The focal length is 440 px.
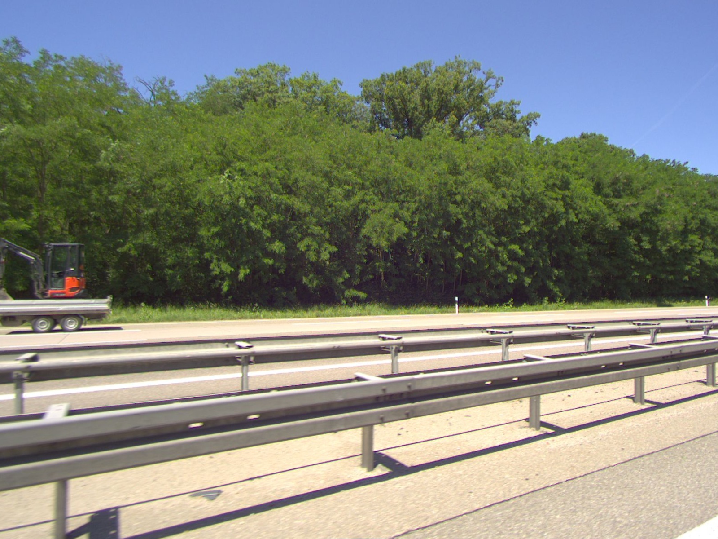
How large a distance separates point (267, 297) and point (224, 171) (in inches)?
339

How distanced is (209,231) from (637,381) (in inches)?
948

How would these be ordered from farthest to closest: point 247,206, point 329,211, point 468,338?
point 329,211
point 247,206
point 468,338

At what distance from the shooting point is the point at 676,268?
50.2 m

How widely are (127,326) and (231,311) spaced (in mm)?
7897

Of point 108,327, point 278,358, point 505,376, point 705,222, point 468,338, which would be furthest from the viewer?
point 705,222

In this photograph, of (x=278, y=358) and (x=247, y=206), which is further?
(x=247, y=206)

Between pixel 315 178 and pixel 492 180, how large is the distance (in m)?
16.4

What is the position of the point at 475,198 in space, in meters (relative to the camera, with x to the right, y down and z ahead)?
(10.71, -6.29, 40.66)

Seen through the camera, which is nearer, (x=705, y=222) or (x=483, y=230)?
(x=483, y=230)

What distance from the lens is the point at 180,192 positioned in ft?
88.4

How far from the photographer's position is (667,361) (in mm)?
5180

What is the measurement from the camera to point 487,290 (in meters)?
41.2

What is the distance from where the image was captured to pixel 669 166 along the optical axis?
48.7 metres

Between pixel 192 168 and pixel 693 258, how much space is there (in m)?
53.5

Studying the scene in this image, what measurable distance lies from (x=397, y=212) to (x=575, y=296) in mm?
21907

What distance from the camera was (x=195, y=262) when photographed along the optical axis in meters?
27.9

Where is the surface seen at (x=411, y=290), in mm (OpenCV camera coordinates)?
(4353, 1712, 36481)

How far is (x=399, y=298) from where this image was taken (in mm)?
35041

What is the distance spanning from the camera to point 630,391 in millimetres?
5720

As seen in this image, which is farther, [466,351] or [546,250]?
[546,250]

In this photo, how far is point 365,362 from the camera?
792 cm

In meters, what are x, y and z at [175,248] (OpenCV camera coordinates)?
(-11.01, -1.19, 26.65)
